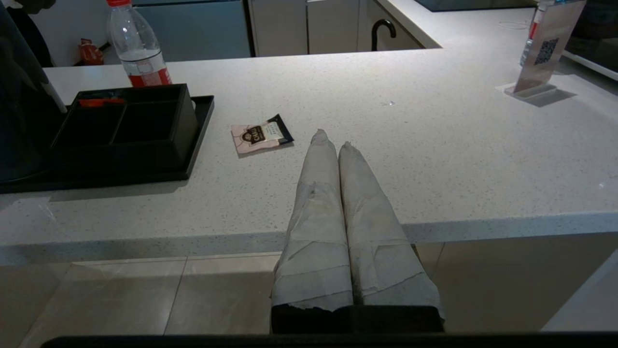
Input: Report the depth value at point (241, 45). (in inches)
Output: 79 in.
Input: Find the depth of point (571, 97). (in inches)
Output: 24 in.
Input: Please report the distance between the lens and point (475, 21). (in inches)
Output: 41 in.
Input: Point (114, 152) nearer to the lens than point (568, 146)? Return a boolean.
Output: True
